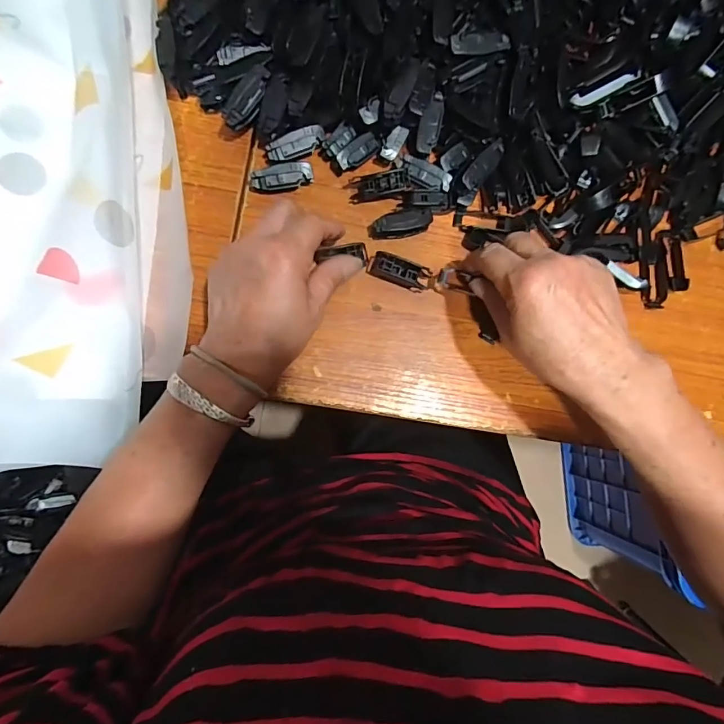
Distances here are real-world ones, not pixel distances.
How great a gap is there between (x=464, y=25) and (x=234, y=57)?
0.18 m

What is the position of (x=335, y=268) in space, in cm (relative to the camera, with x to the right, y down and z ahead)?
(-1.9, -6.8, 31.2)

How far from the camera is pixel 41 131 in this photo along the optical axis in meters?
0.33

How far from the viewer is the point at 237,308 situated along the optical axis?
271mm

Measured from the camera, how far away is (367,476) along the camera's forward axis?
1.367ft

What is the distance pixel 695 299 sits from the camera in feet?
1.24

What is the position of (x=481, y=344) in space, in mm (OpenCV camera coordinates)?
(100, -14, 361)

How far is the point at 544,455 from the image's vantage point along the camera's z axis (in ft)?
3.13

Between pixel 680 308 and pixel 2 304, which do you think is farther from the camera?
pixel 680 308

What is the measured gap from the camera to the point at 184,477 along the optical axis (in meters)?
0.28

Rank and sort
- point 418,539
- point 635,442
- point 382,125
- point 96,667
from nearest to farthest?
1. point 96,667
2. point 635,442
3. point 418,539
4. point 382,125

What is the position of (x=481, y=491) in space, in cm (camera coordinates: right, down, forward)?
(11.9, 12.9, 42.9)

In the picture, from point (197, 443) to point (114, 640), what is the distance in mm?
124

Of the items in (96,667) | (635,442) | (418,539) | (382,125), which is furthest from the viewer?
(382,125)

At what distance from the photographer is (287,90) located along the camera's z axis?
0.33 m

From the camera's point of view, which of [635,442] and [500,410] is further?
[500,410]

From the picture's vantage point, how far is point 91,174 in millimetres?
303

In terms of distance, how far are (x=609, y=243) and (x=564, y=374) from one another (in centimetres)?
17.6

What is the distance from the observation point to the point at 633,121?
36.2 cm

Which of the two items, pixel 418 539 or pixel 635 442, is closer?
pixel 635 442

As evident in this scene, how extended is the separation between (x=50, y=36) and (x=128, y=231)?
171 millimetres

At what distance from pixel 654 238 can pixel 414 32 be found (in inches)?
10.48

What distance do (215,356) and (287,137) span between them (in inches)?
7.51
